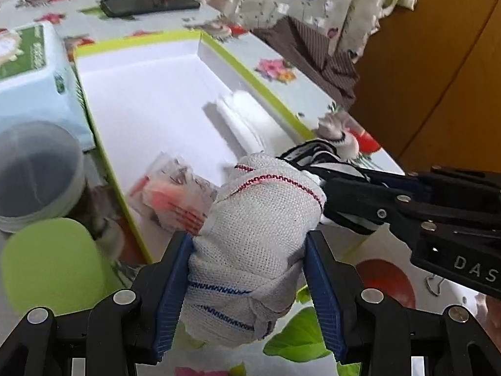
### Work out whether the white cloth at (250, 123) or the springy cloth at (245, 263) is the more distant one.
That would be the white cloth.

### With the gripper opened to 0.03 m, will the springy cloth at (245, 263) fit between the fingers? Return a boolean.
false

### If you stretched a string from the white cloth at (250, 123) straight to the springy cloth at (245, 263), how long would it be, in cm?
About 16.0 cm, straight-line.

